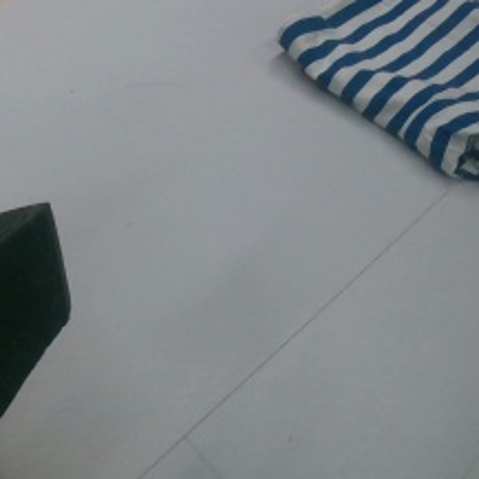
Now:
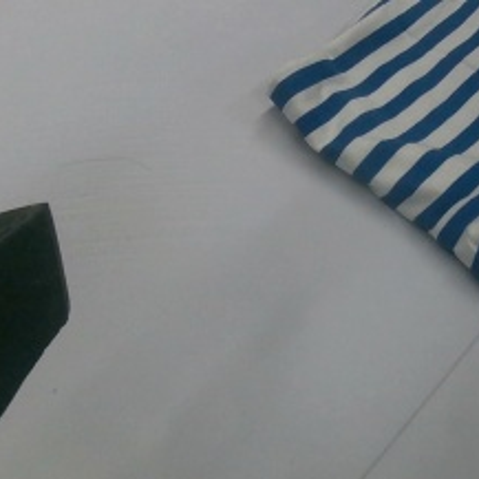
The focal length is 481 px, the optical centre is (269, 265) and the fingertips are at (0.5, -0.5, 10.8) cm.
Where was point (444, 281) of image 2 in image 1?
[407, 170]
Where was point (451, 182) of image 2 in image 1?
[413, 94]
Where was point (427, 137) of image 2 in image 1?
[397, 71]
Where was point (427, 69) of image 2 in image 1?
[398, 27]
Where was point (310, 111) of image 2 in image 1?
[309, 50]
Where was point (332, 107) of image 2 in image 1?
[325, 49]
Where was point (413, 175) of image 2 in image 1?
[385, 91]
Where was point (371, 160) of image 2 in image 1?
[354, 82]
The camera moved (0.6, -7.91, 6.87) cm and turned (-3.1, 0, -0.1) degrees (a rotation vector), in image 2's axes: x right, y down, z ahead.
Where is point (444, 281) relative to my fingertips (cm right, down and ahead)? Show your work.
Same point in image 1: (407, 170)
Lens distortion: small
With the camera's turn undone = (407, 170) rotated by (3.1, 0, 0.1) degrees = (409, 143)
Parallax in y = 143 − 281 = -138 px
Pixels from centre = 143 − 265 = -122 px
Depth = (focal length × move down − pixels from centre × move ahead) ÷ parallax = (481 × (-7.91) − (-122) × 6.87) ÷ (-138) = (-3804.71 − (-838.14)) ÷ (-138) = -2966.57 ÷ (-138) = 21.5 cm
Right of the camera = (x − centre x) × depth ÷ focal length = (444 − 269) × 21.5 ÷ 481 = 7.8 cm
Down from the camera = (y − centre y) × depth ÷ focal length = (281 − 265) × 21.5 ÷ 481 = 0.7 cm
From the fingertips = (right, down, depth) − fingertips = (7.8, 0.7, 21.5) − (0.5, -0.5, 10.8) = (7.3, 1.2, 10.7) cm
Would closing now pinch that exact spot? no
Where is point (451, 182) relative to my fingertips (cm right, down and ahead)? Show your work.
Same point in image 1: (413, 94)
Lens distortion: small
With the camera's turn undone = (413, 94) rotated by (3.1, 0, 0.1) degrees = (416, 64)
Parallax in y = 64 − 182 = -118 px
Pixels from centre = 64 − 265 = -201 px
Depth = (focal length × move down − pixels from centre × move ahead) ÷ parallax = (481 × (-7.91) − (-201) × 6.87) ÷ (-118) = (-3804.71 − (-1380.87)) ÷ (-118) = -2423.84 ÷ (-118) = 20.5 cm
Right of the camera = (x − centre x) × depth ÷ focal length = (451 − 269) × 20.5 ÷ 481 = 7.8 cm
Down from the camera = (y − centre y) × depth ÷ focal length = (182 − 265) × 20.5 ÷ 481 = -3.5 cm
From the fingertips = (right, down, depth) − fingertips = (7.8, -3.5, 20.5) − (0.5, -0.5, 10.8) = (7.3, -3.0, 9.7) cm
Would closing now pinch that exact spot? no
